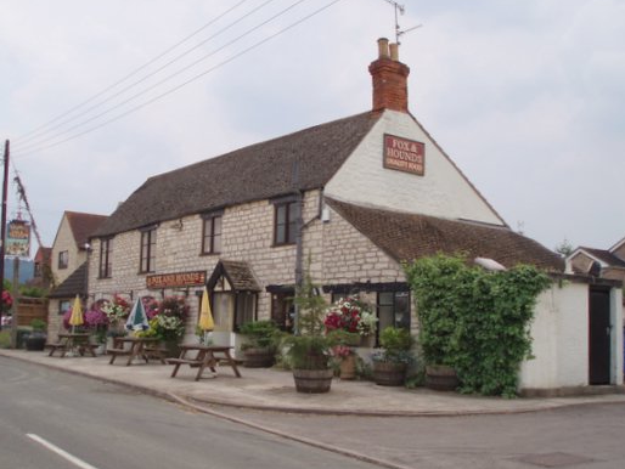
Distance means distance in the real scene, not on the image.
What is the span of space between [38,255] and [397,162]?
172ft

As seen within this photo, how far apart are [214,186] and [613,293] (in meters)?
15.0

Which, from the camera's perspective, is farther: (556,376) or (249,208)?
(249,208)

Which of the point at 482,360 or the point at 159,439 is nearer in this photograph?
the point at 159,439

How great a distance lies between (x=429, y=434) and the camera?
1040cm

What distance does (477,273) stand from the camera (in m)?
15.2

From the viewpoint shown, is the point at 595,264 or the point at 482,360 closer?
the point at 482,360

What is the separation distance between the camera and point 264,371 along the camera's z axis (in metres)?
19.8

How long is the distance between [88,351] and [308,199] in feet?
36.1

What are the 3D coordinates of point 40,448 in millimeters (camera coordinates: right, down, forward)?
(-3155, 2492, 8192)

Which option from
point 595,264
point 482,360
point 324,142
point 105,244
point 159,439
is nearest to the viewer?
point 159,439

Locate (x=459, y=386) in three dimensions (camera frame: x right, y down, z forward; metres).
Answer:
(3.16, 3.29, 15.42)

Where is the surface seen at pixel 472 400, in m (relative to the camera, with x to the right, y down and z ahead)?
(3.14, 3.26, 14.06)

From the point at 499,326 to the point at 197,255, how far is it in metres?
13.7

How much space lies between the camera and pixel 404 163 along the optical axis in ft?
75.3

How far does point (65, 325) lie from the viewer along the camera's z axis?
28.4 meters

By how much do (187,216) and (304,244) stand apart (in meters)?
7.14

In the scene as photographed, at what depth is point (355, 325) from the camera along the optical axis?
1778cm

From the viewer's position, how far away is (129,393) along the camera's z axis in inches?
592

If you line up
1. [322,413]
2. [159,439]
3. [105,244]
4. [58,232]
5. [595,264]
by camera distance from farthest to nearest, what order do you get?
[58,232], [105,244], [595,264], [322,413], [159,439]

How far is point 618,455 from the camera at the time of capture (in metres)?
9.08

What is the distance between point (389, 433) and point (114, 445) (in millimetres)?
4025

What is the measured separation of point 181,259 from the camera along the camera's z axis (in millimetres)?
26485
